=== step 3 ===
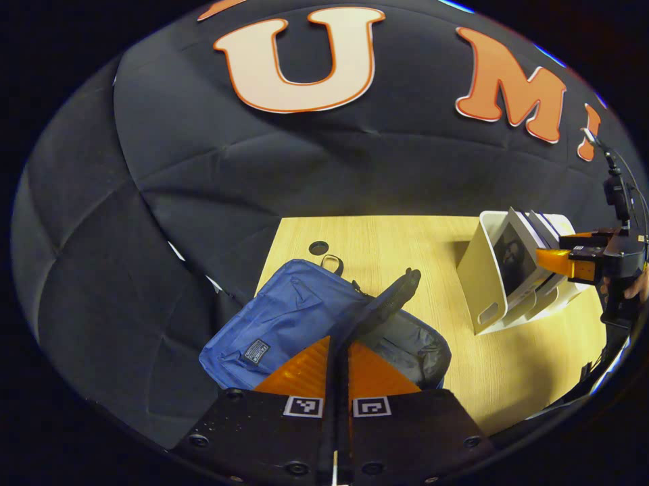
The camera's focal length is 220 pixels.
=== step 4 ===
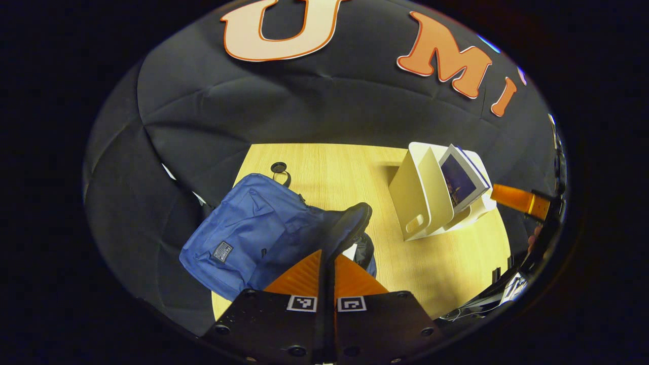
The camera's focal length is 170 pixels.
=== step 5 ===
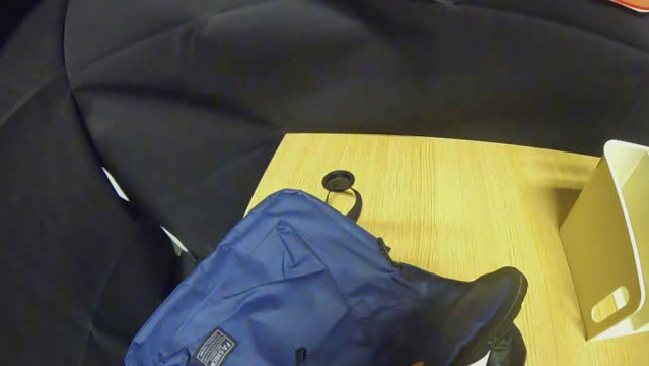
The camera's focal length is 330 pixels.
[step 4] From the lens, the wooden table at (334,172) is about 55.2cm away.
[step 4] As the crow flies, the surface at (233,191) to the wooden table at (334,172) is 33.6cm.
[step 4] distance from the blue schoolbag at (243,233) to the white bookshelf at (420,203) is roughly 41.0cm
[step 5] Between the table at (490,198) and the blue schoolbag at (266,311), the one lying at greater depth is the table.
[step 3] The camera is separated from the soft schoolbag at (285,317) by 35.9cm.
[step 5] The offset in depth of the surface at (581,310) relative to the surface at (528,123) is -18.4cm.
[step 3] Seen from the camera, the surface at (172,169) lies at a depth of 44.1cm.
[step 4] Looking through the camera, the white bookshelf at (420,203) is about 34.3cm away.
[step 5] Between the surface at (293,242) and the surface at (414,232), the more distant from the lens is the surface at (414,232).
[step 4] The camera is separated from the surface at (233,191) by 33.3cm.
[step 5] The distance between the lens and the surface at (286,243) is 35.3cm.
